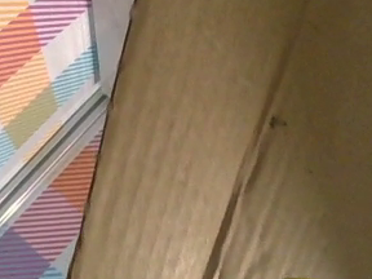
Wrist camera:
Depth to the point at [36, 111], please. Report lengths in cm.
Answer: 68.5 cm
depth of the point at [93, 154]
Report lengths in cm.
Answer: 82.4 cm
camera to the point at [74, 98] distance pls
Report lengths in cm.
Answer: 76.5 cm
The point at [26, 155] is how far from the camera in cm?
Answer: 75.5 cm
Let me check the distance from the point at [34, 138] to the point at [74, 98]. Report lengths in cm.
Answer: 8.7 cm
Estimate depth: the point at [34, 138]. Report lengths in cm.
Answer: 73.8 cm
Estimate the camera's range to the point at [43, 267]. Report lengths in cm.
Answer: 75.3 cm
